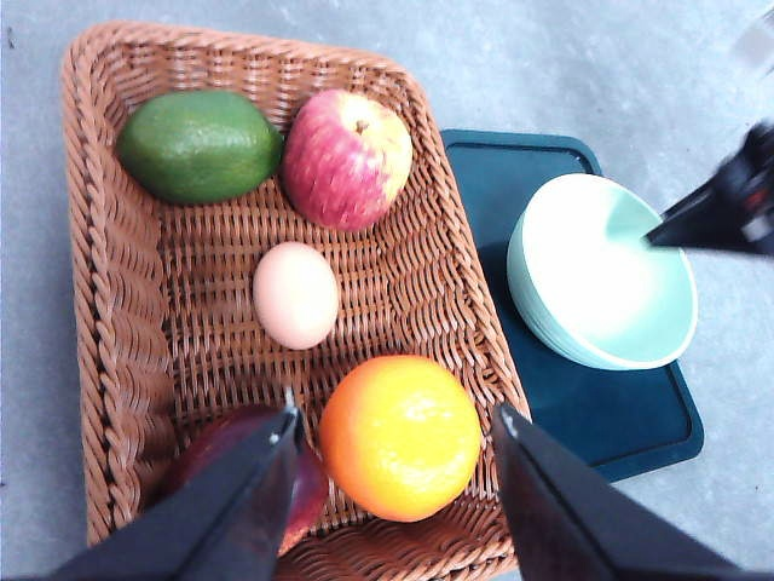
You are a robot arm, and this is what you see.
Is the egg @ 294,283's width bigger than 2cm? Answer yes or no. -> yes
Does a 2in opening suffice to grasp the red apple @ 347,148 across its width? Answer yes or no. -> no
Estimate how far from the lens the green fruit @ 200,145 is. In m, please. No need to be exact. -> roughly 0.27m
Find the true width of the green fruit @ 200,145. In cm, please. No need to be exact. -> roughly 6cm
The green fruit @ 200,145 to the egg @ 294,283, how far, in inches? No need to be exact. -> roughly 3in
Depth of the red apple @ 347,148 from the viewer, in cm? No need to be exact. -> roughly 29cm
